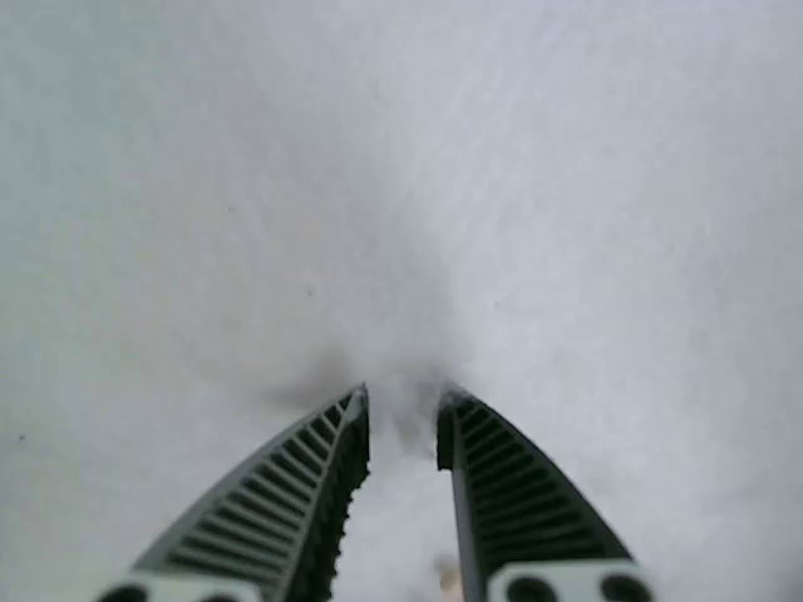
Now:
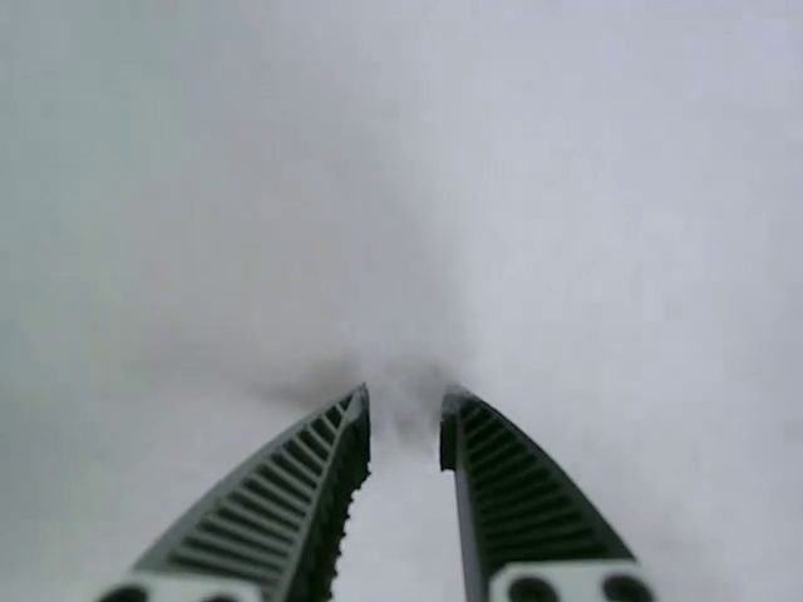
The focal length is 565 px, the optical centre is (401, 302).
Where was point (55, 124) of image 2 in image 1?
out of view
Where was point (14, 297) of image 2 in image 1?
out of view
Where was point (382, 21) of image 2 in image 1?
out of view
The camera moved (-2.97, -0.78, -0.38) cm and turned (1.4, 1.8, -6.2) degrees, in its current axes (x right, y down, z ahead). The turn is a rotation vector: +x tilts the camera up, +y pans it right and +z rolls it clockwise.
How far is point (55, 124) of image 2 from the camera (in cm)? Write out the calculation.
Match in image 1: out of view, so can't triangulate
Estimated depth ≈ 13.1 cm
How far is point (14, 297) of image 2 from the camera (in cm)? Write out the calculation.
Match in image 1: out of view, so can't triangulate
Estimated depth ≈ 13.6 cm
